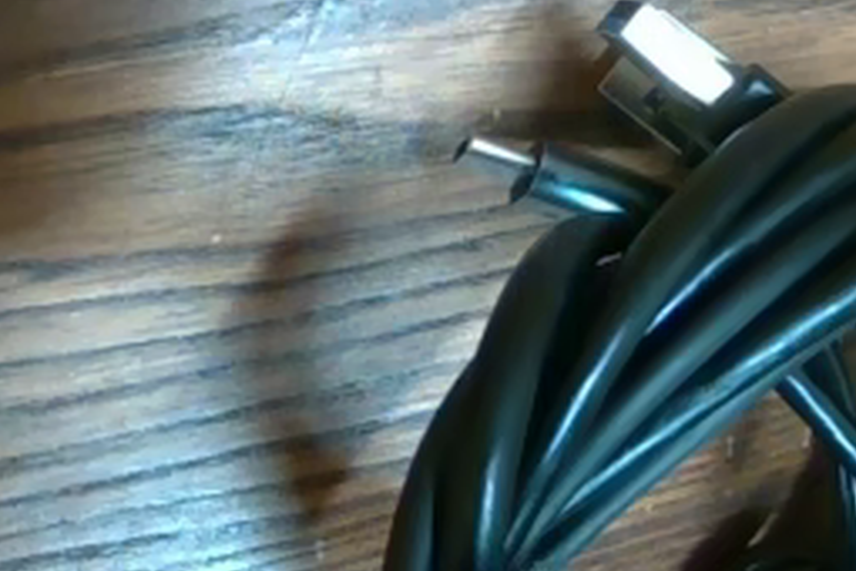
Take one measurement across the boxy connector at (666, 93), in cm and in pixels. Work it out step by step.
Physical span: about 1.1 cm
Edge pixels: (644, 124), (703, 43)
Apparent span = sqrt((703 - 644)^2 + (124 - 43)^2) = 100 px
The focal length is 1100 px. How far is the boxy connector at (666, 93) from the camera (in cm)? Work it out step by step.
Distance from the camera = focal length * physical span / apparent span = 1100 * 1.1 / 100 = 12.1 cm
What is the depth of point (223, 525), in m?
0.132
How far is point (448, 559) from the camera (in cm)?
8.8
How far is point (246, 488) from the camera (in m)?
0.132
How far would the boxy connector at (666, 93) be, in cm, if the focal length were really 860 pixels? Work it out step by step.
Distance from the camera = focal length * physical span / apparent span = 860 * 1.1 / 100 = 9.5 cm
